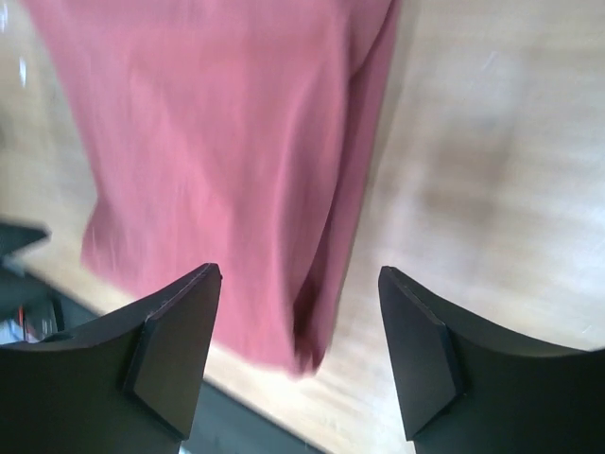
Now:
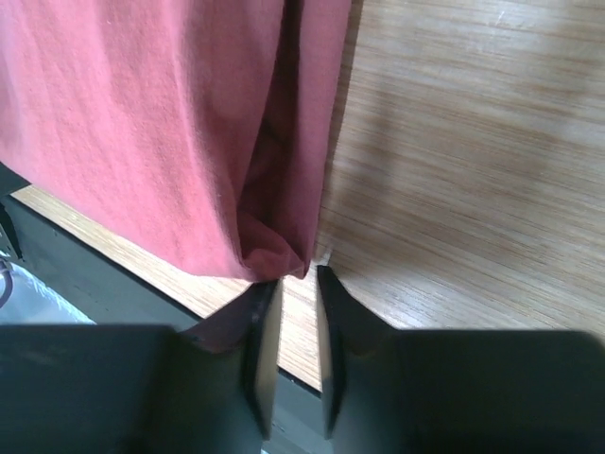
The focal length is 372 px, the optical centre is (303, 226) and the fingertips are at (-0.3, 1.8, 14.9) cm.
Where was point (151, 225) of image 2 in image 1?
[231, 328]
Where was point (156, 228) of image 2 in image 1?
[233, 329]
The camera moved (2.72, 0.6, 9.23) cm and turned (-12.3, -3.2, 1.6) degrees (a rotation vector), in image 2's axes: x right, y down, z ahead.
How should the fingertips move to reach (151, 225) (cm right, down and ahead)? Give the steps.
In image 1: (231, 328)
Lens distortion: small
With the camera's turn undone = (231, 328) rotated by (12.3, 3.2, -1.6) degrees = (256, 247)
Parallax in x = 256 - 151 = 105 px
Pixels from centre = 256 - 303 = -47 px
Depth = (focal length * move right - pixels from centre * move ahead) / parallax = (372 * 2.72 - (-47) * 9.23) / 105 = (1011.84 - (-433.81)) / 105 = 1445.65 / 105 = 13.8 cm
Right of the camera = (x - centre x) * depth / focal length = (151 - 303) * 13.8 / 372 = -5.6 cm
Down from the camera = (y - centre y) * depth / focal length = (225 - 226) * 13.8 / 372 = 0.0 cm
From the fingertips = (right, down, depth) - fingertips = (-5.6, 0.0, 13.8) - (-0.3, 1.8, 14.9) = (-5.3, -1.8, -1.1) cm
If I closed now, would that point be between the fingertips? no
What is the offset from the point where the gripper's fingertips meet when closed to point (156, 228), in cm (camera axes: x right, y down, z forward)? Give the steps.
In image 1: (233, 329)
Lens distortion: small
With the camera's turn undone = (233, 329) rotated by (12.3, 3.2, -1.6) degrees = (258, 248)
Parallax in x = 258 - 156 = 102 px
Pixels from centre = 258 - 303 = -45 px
Depth = (focal length * move right - pixels from centre * move ahead) / parallax = (372 * 2.72 - (-45) * 9.23) / 102 = (1011.84 - (-415.35)) / 102 = 1427.19 / 102 = 14.0 cm
Right of the camera = (x - centre x) * depth / focal length = (156 - 303) * 14.0 / 372 = -5.5 cm
Down from the camera = (y - centre y) * depth / focal length = (228 - 226) * 14.0 / 372 = 0.1 cm
From the fingertips = (right, down, depth) - fingertips = (-5.5, 0.1, 14.0) - (-0.3, 1.8, 14.9) = (-5.2, -1.7, -0.9) cm
If I closed now, would that point be between the fingertips? no
